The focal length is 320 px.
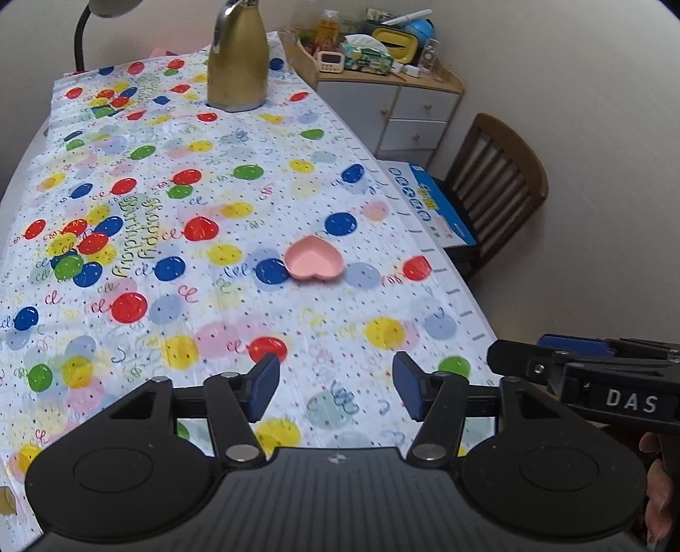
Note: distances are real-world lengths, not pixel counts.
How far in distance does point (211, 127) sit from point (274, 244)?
0.326 metres

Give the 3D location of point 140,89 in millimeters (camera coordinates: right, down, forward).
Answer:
(-494, -487, 578)

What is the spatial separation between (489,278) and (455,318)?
85.1 cm

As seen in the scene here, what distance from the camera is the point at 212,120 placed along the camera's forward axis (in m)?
0.547

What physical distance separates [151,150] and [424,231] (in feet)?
1.684

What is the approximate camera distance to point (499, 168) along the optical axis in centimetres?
93.7

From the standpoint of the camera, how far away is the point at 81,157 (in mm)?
438

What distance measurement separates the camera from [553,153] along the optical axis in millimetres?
747

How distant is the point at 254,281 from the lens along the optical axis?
386 mm

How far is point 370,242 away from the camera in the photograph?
46.0 cm

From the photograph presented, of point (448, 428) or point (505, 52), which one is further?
point (505, 52)

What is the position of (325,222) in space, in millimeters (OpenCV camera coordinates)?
(-15, -88, 461)

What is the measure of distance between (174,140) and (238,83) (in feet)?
0.609

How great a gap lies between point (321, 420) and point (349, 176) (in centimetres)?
39.8

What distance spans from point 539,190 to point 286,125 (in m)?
0.673

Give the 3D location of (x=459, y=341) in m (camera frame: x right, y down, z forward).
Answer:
(0.162, 0.077, 0.393)

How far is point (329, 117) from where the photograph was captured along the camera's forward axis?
64.9cm

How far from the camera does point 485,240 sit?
97.9 cm

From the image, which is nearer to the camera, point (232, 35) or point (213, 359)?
point (213, 359)

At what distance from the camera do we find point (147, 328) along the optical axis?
1.052 feet

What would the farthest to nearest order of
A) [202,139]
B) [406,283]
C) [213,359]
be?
[202,139] → [406,283] → [213,359]

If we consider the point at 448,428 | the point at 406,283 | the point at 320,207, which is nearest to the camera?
the point at 448,428
